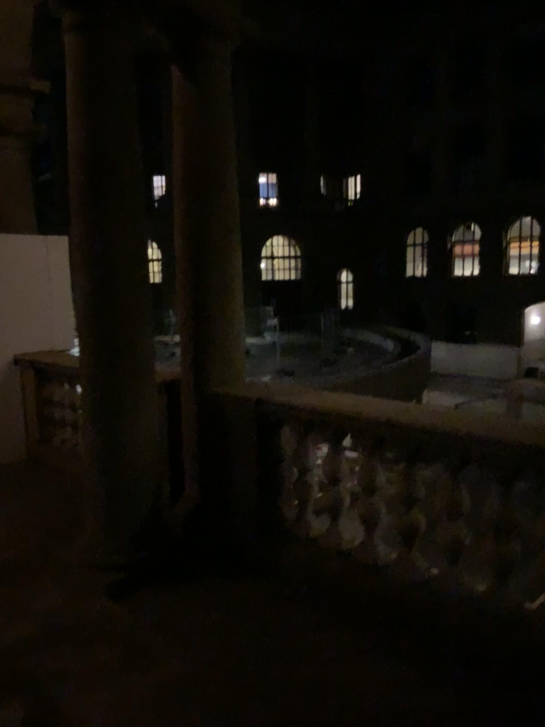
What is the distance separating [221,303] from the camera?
3660 millimetres

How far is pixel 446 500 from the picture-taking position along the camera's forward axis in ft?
8.87

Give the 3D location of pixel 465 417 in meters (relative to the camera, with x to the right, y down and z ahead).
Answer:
(0.81, 0.26, 2.54)

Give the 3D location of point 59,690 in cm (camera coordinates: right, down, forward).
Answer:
(-84, 133, 243)

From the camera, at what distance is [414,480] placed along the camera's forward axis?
280cm

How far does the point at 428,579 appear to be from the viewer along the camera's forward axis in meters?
2.78

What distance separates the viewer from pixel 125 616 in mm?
2938

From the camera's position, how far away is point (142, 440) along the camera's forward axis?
3359 mm

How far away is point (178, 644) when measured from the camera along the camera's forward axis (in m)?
2.69

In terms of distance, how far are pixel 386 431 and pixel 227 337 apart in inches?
50.6

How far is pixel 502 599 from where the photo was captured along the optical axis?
8.36 feet

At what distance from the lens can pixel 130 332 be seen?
126 inches

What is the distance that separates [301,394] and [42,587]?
1.71 meters

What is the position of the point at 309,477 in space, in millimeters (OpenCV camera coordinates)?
(203, 647, 3240)
